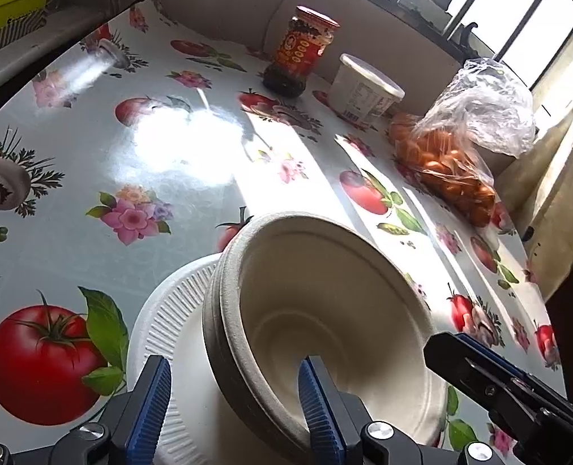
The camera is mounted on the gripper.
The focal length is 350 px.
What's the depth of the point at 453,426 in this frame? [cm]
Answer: I'd say 23.7 cm.
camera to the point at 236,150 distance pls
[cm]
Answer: Its depth is about 33.2 cm.
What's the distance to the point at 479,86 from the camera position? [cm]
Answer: It's about 44.8 cm away.
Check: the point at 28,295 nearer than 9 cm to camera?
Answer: Nope.
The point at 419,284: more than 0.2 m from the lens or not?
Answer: Yep.
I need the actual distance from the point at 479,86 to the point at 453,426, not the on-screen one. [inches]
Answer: Somewhere around 18.4 in.
